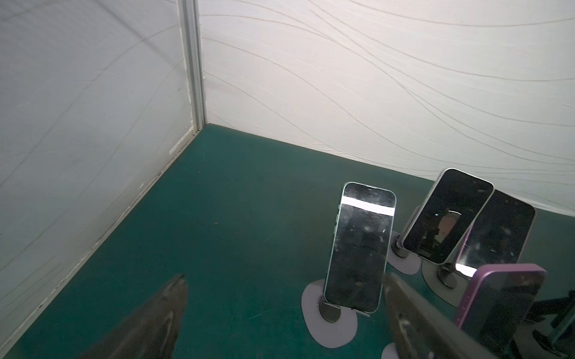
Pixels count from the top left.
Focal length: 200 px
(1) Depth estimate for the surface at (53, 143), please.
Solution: 25.8 centimetres
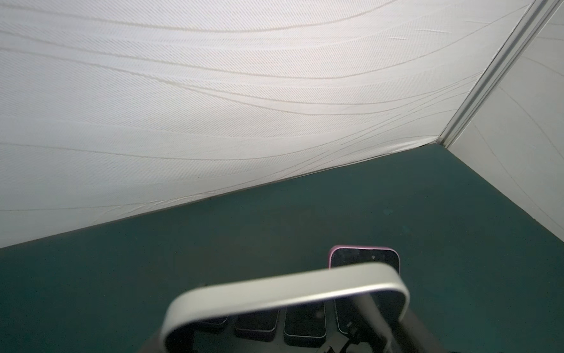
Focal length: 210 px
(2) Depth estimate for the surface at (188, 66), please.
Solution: 26.3 centimetres
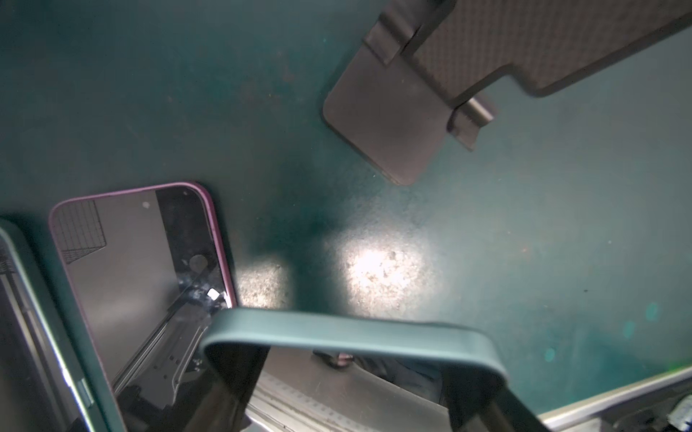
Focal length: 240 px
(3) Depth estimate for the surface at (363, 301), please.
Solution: 16.3 centimetres
